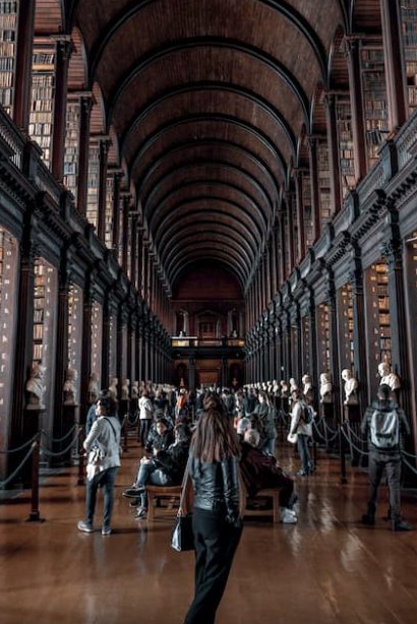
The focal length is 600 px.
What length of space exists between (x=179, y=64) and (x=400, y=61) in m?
11.2

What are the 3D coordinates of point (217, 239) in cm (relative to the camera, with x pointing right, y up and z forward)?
(55, 471, 3828)

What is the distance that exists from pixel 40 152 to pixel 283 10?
8.27 m

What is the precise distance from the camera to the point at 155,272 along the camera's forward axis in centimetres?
3120

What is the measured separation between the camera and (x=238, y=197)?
29.6 metres

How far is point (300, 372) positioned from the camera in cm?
1650

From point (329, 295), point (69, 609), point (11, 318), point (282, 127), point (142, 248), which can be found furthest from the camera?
point (142, 248)

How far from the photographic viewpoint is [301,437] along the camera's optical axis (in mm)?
8670

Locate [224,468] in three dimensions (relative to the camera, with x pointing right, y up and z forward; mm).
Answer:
(69, -690, 2725)

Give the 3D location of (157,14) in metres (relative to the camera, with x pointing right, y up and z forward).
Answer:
(-1.32, 7.63, 14.89)

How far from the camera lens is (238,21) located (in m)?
15.6

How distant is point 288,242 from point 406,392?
1318cm

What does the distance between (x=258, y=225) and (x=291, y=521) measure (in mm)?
24339

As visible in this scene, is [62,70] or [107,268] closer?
[62,70]

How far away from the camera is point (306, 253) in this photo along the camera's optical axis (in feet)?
52.0

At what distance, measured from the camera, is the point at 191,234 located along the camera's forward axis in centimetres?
3706

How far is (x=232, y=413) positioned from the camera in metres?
13.9

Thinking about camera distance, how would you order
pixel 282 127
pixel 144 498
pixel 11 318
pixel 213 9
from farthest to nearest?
pixel 282 127
pixel 213 9
pixel 11 318
pixel 144 498

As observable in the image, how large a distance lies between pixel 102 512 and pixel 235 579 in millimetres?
2567

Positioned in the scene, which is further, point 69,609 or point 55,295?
point 55,295

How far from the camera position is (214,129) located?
23.4m

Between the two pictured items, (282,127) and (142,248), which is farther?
(142,248)

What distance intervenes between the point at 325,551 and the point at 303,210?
1349cm
